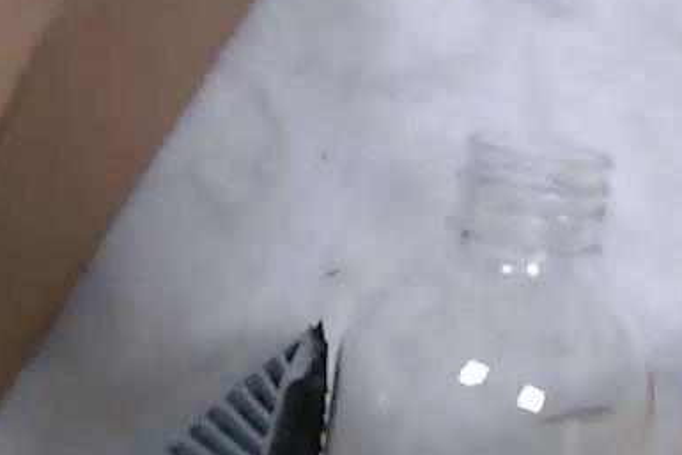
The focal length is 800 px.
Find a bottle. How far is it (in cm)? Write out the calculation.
Pixel: (489, 408)
Edges: (335, 387), (645, 420)
Span in pixels = √((645 − 335)² + (420 − 387)²) = 312 px
True span ≈ 4.7 cm
Depth = focal length × true span / span in pixels = 800 × 4.7 / 312 = 12.1 cm
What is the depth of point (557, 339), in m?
0.12
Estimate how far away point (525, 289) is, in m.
0.12
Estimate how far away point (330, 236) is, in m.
0.13
